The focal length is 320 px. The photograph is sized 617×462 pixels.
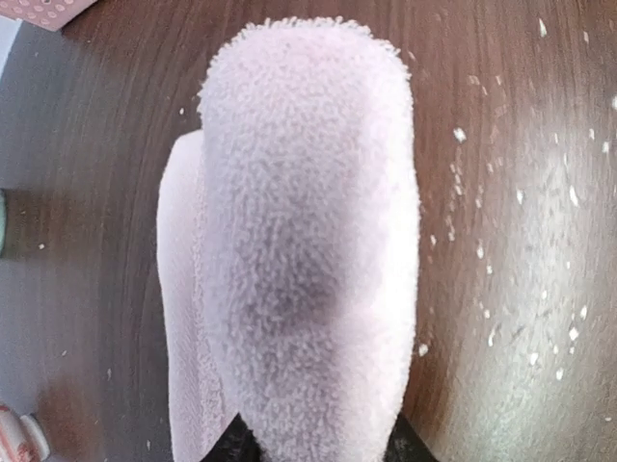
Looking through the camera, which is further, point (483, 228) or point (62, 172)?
point (62, 172)

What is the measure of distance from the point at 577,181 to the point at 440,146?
52 millimetres

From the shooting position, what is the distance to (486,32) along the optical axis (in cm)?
9.5

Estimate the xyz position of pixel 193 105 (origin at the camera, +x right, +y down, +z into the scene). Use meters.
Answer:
(-0.057, -0.062, 0.133)

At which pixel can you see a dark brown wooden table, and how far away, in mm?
[521,115], 92 mm

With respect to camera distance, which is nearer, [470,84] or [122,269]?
[470,84]

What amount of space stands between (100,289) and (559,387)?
0.717ft

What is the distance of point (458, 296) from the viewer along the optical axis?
99mm

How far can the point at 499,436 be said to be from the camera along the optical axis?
0.091 m

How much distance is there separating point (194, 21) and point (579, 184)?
191 mm

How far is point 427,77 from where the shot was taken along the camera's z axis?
0.102 m

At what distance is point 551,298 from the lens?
89mm

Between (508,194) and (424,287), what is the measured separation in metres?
0.042

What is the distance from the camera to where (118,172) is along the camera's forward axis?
149 millimetres

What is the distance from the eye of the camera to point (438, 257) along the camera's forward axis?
101 millimetres

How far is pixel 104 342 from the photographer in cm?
15.1

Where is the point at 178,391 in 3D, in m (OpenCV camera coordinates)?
(-0.063, 0.069, 0.128)

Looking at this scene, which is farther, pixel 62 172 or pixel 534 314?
pixel 62 172
